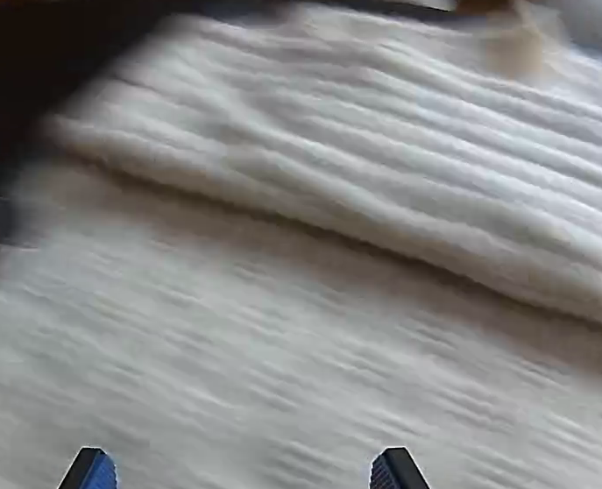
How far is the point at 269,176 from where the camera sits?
0.196m

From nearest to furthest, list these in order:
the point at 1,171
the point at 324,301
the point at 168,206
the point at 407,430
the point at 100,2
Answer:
the point at 407,430, the point at 324,301, the point at 168,206, the point at 1,171, the point at 100,2

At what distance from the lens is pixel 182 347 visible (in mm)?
162

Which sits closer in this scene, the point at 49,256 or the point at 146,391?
the point at 146,391

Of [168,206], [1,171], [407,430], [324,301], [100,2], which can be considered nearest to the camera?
[407,430]

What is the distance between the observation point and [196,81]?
252mm

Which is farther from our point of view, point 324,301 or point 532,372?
point 324,301

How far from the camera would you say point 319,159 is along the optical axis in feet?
0.651

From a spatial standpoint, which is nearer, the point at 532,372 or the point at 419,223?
the point at 532,372

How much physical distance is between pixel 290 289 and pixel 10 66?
0.399 meters

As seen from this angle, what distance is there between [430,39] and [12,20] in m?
0.500

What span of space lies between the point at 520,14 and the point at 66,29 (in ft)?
1.325

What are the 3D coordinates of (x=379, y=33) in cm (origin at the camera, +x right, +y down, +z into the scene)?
(4.9, -12.6, 30.3)

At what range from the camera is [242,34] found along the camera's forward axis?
11.23 inches

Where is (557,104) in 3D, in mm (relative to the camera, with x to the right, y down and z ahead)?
(115, -65, 217)

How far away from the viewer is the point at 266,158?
0.201 m

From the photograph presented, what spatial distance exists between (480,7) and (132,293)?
864mm

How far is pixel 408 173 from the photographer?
190mm

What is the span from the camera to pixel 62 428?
0.466ft

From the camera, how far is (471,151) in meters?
0.197

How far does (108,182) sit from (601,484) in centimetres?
21.3

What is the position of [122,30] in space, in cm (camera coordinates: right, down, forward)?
(-14.9, -19.2, 42.7)

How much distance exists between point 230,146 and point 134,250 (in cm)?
5.5
